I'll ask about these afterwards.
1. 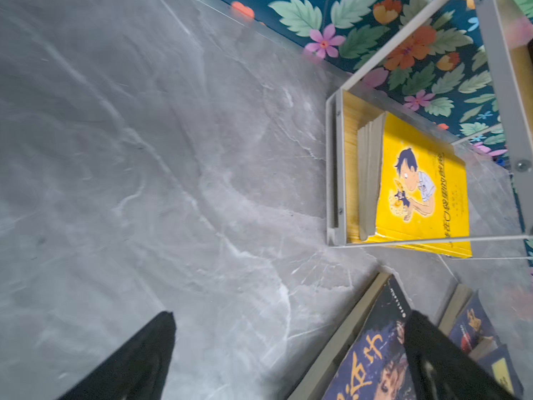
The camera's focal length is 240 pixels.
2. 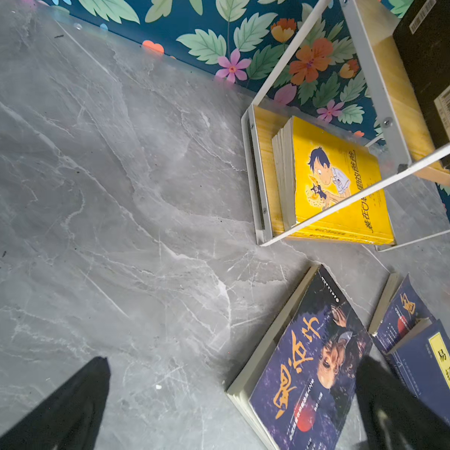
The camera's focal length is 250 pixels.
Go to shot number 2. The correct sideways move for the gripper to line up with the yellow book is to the right.
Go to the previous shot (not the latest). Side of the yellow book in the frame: right.
